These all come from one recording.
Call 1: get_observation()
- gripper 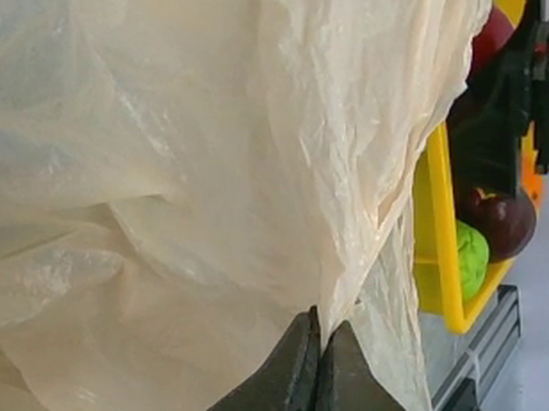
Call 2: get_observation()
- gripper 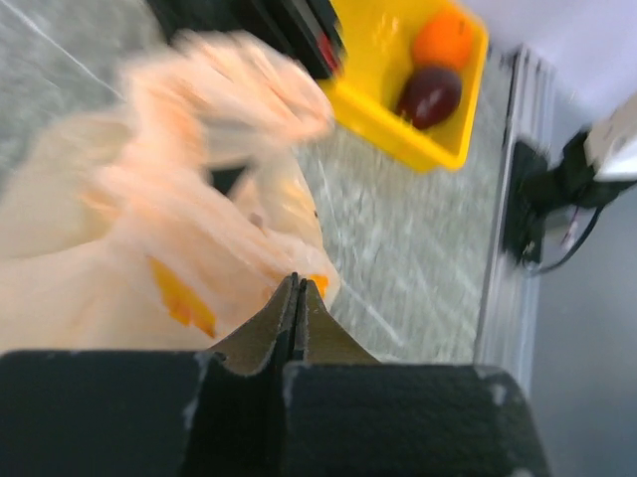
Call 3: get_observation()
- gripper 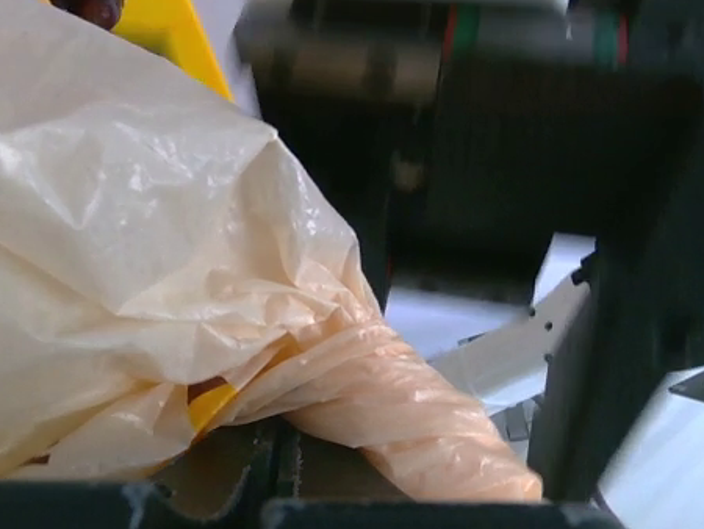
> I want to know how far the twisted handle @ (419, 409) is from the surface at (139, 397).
~4.5 cm
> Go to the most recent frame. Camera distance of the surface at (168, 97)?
~11.0 cm
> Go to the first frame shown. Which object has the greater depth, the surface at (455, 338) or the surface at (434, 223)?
the surface at (455, 338)
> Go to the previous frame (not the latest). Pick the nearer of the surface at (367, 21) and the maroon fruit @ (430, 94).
the maroon fruit @ (430, 94)
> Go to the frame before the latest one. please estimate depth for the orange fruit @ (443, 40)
~49.4 cm
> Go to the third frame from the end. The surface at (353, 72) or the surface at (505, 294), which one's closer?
the surface at (353, 72)
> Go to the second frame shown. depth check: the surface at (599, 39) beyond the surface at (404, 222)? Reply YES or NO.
YES
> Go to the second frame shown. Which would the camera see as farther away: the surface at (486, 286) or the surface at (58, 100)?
the surface at (486, 286)
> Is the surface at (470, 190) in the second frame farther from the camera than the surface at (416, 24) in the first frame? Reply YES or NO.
YES
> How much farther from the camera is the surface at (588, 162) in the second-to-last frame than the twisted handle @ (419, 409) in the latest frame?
35.6 cm
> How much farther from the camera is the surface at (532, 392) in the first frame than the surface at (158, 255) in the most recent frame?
77.8 cm
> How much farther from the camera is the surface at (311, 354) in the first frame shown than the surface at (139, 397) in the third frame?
2.3 cm
